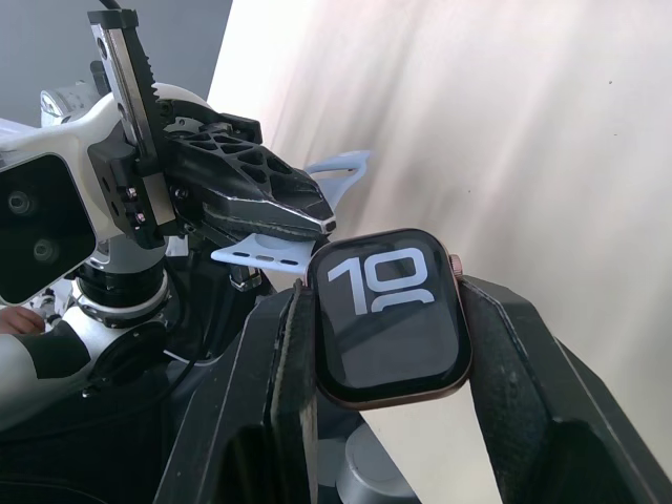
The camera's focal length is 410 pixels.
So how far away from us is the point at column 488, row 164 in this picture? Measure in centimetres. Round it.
Roughly 17 centimetres from the viewpoint.
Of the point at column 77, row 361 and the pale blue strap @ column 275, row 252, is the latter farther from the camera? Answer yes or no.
no
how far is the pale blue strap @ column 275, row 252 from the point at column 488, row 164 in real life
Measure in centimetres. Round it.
Estimated: 10 centimetres.
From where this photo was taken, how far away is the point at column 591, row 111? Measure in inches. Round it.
It's about 5 inches away.
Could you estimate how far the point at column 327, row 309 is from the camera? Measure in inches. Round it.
It's 4 inches away.
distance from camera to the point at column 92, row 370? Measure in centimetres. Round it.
I'd say 30 centimetres.
